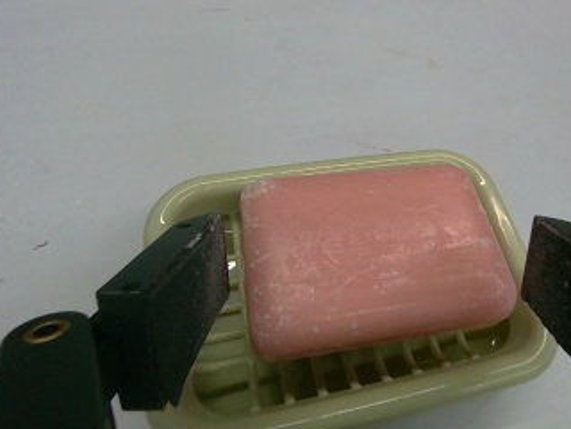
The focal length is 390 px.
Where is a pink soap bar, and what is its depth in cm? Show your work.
Position in the image: (377, 265)
Edges: (245, 274), (495, 238)
Size in pixels = √((495 - 245)² + (274 - 238)²) = 253 px
Actual size ≈ 7.4 cm
Distance from the camera = focal length · actual size / size in pixels = 390 · 7.4 / 253 = 11.4 cm
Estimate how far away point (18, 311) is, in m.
0.133
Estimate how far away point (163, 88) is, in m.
0.189
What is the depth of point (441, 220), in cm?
11.5
